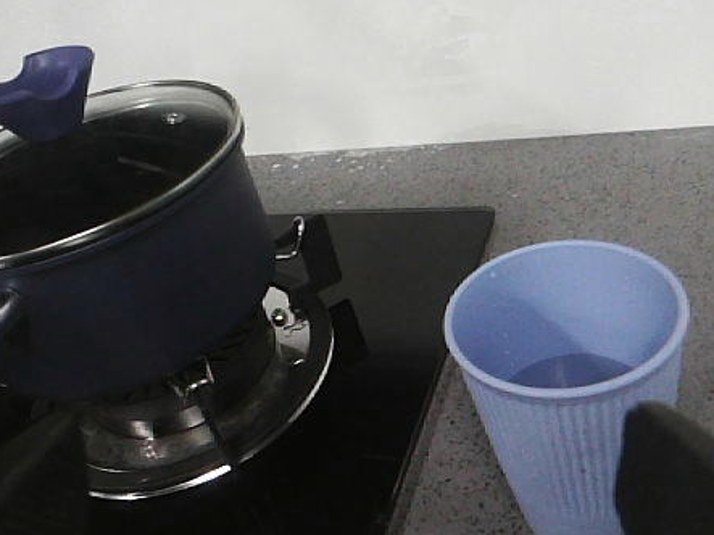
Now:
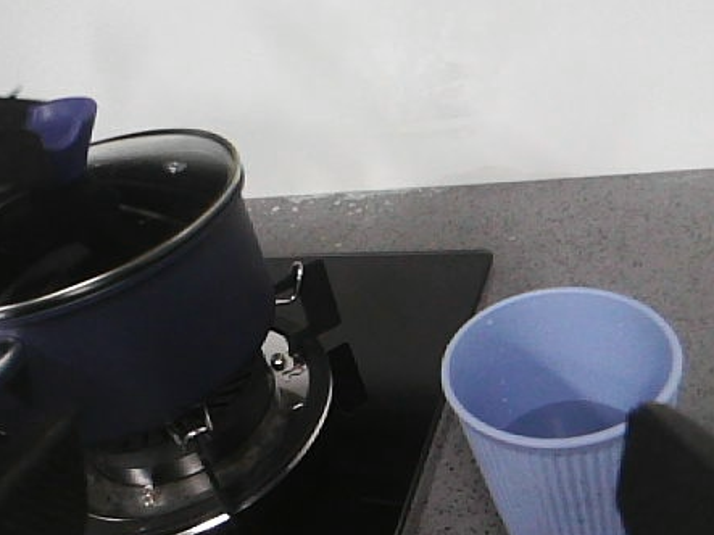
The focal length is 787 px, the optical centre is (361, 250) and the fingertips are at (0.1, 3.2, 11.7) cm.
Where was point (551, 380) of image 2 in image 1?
[555, 333]
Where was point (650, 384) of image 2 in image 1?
[654, 337]
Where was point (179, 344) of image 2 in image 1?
[179, 296]
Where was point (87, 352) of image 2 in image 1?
[87, 303]
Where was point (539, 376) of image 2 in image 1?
[543, 328]
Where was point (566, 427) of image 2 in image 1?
[569, 378]
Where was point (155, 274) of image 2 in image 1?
[154, 226]
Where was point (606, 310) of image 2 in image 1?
[612, 263]
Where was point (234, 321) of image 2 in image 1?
[234, 275]
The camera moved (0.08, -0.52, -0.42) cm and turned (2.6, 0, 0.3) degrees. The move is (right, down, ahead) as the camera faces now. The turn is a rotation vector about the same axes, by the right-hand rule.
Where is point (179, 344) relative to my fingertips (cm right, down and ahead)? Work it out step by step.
Match in image 1: (179, 296)
Lens distortion: small
Corrected for the turn = (179, 296) rotated by (-2.6, 0, -0.3) degrees = (179, 333)
Disparity in y = 333 - 344 = -11 px
Pixels from centre = 333 - 250 = 83 px
Depth = (focal length × move down - pixels from centre × move ahead) / disparity = (787 × (-0.52) - 83 × (-0.42)) / (-11) = (-409.24 - (-34.86)) / (-11) = -374.38 / (-11) = 34.0 cm
Right of the camera = (x - centre x) × depth / focal length = (179 - 361) × 34.0 / 787 = -7.9 cm
Down from the camera = (y - centre y) × depth / focal length = (344 - 250) × 34.0 / 787 = 4.1 cm
Offset = (right, down, depth) - fingertips = (-7.9, 4.1, 34.0) - (0.1, 3.2, 11.7) = (-8.0, 0.9, 22.3) cm
Would closing now pinch that exact spot? no
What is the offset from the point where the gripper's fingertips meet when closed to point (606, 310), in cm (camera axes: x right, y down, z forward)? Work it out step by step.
Match in image 1: (612, 263)
Lens distortion: small, but the parallax is too slight for a reliable depth
Estimated depth ≈ 30.3 cm
Right of the camera = (x - centre x) × depth / focal length = (606 - 361) × 30.3 / 787 = 9.4 cm
Down from the camera = (y - centre y) × depth / focal length = (310 - 250) × 30.3 / 787 = 2.3 cm
Offset = (right, down, depth) - fingertips = (9.4, 2.3, 30.3) - (0.1, 3.2, 11.7) = (9.3, -0.9, 18.6) cm
Would closing now pinch that exact spot? no
